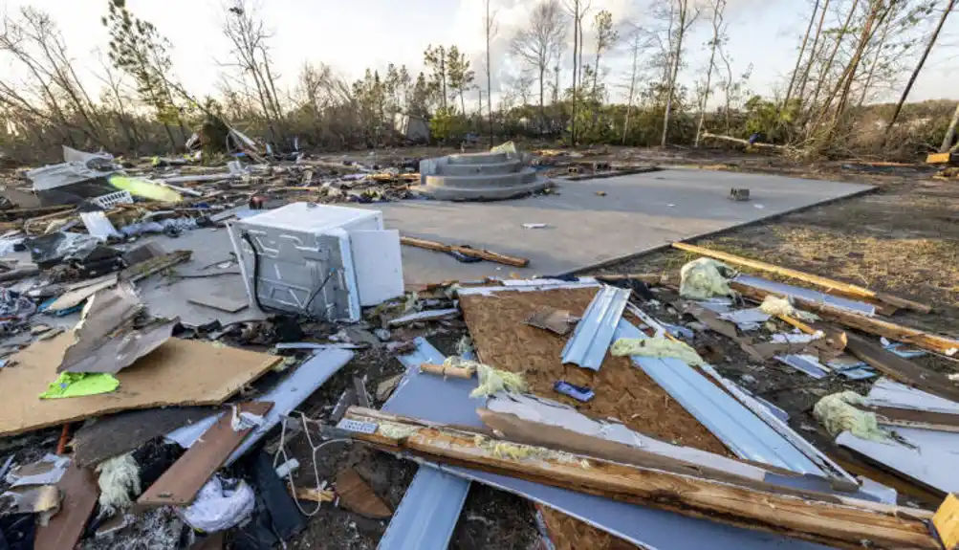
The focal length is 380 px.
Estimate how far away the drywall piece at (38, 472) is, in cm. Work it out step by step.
Endpoints: (8, 472), (67, 467)
Physical size ≈ 34.4 cm
Size in the image = √((67 − 8)² + (472 − 467)²) = 59 px
Distance from the camera = focal length × physical size ÷ size in the image = 380 × 34.4 ÷ 59 = 221.6 cm
